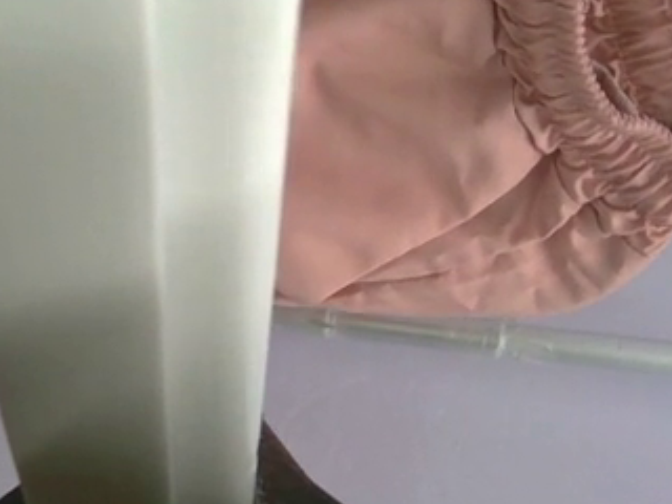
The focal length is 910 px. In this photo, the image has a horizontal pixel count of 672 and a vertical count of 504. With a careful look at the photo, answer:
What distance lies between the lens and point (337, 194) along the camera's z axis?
1.211ft

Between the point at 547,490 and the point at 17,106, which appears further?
the point at 547,490

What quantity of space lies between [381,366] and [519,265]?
241mm

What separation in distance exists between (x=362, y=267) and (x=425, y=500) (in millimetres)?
236

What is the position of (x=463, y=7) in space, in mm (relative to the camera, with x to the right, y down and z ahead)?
(42, -84, 328)

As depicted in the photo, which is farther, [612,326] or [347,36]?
[612,326]

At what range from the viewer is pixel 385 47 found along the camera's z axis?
0.346 meters

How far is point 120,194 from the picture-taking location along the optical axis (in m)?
0.053

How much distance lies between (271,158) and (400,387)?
0.548m

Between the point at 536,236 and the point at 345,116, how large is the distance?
87 mm

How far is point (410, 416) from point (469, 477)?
0.167 ft

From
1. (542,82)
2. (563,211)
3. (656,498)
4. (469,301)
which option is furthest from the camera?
(656,498)

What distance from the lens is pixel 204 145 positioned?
2.13 inches

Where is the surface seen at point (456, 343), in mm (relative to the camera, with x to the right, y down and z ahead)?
(76, 60, 612)

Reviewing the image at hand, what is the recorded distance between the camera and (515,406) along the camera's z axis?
58.9 cm

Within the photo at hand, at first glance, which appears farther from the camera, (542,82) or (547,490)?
(547,490)

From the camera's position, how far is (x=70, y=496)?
0.217ft

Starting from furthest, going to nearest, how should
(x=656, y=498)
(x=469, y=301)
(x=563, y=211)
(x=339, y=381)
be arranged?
1. (x=339, y=381)
2. (x=656, y=498)
3. (x=469, y=301)
4. (x=563, y=211)

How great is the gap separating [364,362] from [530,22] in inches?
12.99

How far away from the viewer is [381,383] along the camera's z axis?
59.9 centimetres

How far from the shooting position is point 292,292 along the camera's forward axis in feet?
1.288

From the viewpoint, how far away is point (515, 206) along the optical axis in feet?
1.197

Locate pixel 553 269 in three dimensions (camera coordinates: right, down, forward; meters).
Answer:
(0.084, 0.007, 0.379)
